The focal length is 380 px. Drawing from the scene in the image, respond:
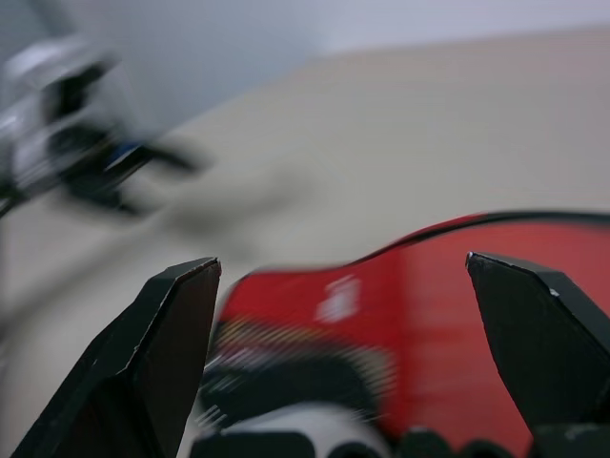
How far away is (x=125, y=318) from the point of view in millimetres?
67

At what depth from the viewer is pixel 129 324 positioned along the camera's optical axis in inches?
2.59

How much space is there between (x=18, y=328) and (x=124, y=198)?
0.17 metres

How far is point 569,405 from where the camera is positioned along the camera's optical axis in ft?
0.22

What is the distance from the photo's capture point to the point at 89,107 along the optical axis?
266 mm

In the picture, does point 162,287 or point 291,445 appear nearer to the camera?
point 291,445

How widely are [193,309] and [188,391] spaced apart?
17 millimetres

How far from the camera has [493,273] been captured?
91 millimetres

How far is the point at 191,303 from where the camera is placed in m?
0.08

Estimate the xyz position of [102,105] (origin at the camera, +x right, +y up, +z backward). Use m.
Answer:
(-0.146, 0.091, -0.275)

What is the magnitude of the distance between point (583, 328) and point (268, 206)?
0.31 metres

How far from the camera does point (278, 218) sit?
0.34 meters

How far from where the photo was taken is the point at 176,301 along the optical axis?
2.91 inches

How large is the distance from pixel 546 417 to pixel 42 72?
308 mm

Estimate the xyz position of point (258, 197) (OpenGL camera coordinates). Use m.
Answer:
(-0.041, 0.031, -0.380)

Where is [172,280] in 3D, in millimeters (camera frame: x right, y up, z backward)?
(-26, -11, -78)

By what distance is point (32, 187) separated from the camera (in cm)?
27.6

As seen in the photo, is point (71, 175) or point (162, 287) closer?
point (162, 287)

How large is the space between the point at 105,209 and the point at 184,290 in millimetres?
216

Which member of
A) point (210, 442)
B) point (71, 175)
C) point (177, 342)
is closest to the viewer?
point (210, 442)

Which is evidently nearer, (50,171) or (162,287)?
(162,287)

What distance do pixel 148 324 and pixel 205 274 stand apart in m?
0.03

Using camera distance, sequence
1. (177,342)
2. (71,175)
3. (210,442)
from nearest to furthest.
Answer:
(210,442)
(177,342)
(71,175)
